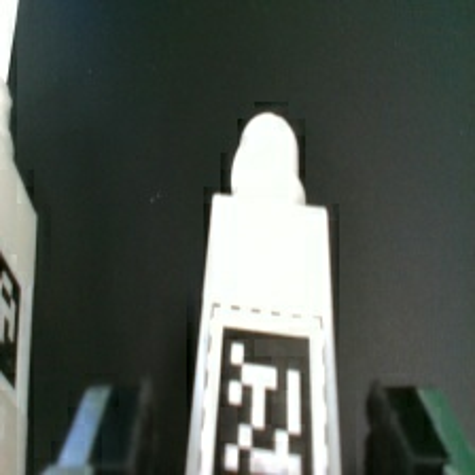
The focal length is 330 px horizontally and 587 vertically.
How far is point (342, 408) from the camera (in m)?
0.101
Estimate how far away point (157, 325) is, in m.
0.109
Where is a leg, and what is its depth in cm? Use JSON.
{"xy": [266, 276], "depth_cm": 8.1}
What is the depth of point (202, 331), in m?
0.076
